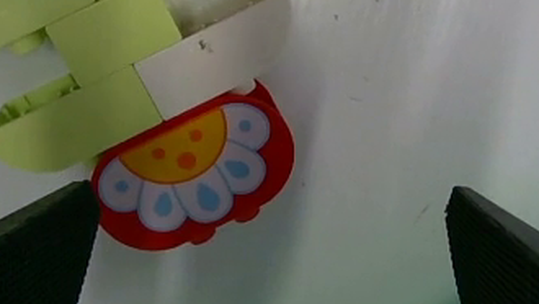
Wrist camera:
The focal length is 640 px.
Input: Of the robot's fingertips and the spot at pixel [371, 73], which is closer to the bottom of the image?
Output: the robot's fingertips
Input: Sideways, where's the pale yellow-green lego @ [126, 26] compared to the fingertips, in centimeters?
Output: 4.0 centimeters to the left
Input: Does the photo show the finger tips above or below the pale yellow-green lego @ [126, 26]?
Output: below
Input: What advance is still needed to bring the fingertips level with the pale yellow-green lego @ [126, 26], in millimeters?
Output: around 47 millimeters
